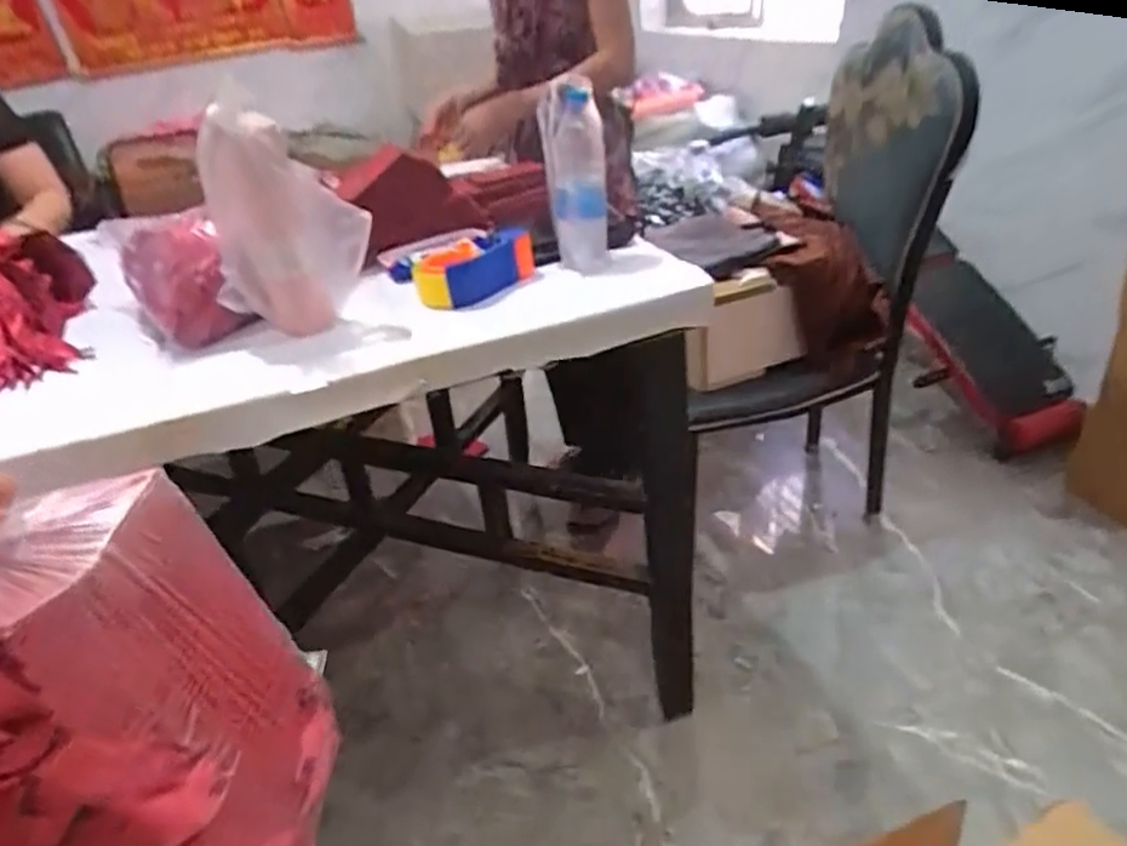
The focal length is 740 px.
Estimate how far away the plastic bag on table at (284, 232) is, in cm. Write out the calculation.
Endpoints: (275, 122), (275, 326)
Physical span ≈ 23.7 cm
Span in pixels = 326 - 122 = 204 px
Depth = focal length × physical span / span in pixels = 740 × 23.7 / 204 = 86.0 cm
